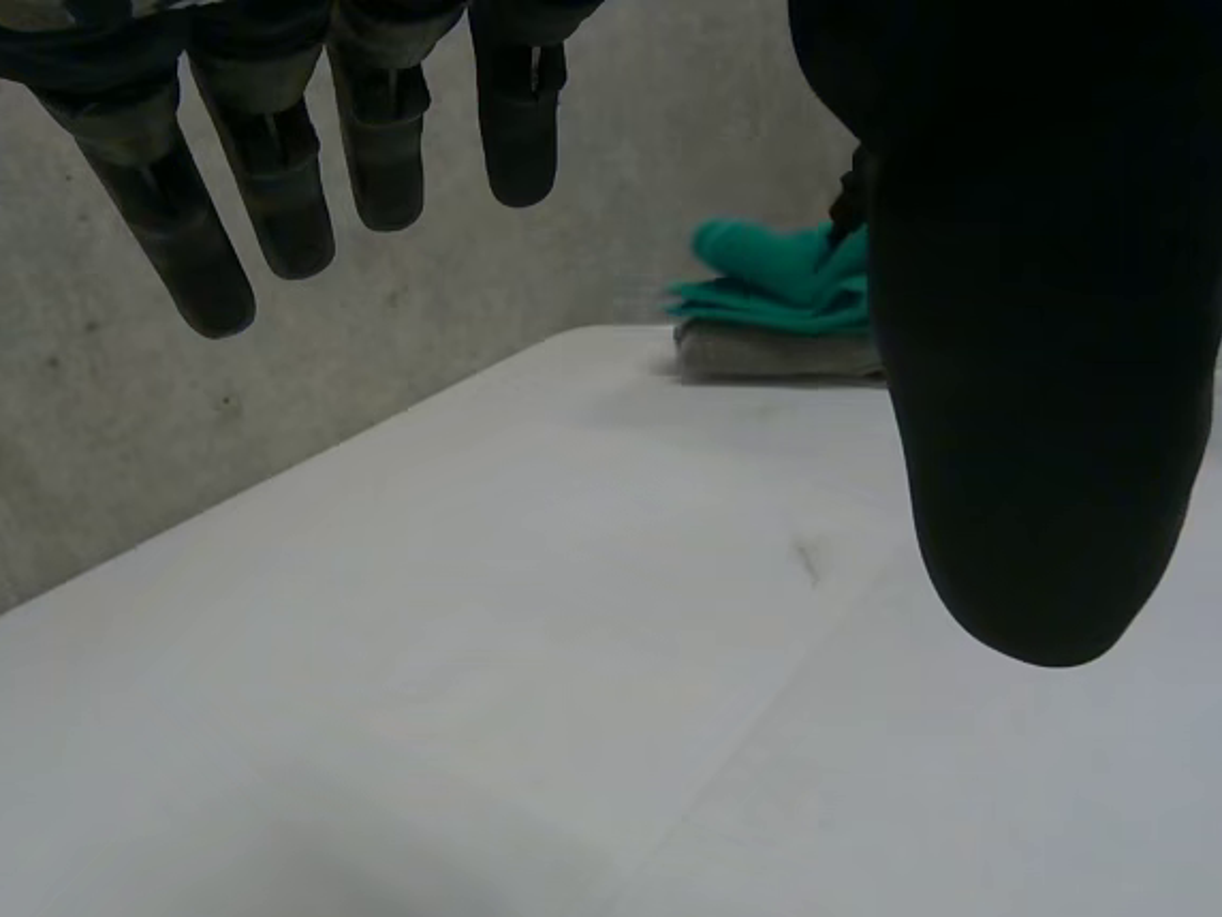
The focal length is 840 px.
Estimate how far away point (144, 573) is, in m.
0.61
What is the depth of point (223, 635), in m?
0.48
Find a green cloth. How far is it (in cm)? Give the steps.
Location: (793, 283)
Edge pixels: (768, 326), (772, 232)
Size in pixels = √((772 − 768)² + (326 − 232)²) = 94 px
Real size ≈ 6.7 cm
Depth = focal length × real size ÷ size in pixels = 840 × 6.7 ÷ 94 = 59.9 cm
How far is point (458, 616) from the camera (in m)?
0.44
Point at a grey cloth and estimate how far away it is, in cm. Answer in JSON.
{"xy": [712, 347], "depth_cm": 65.4}
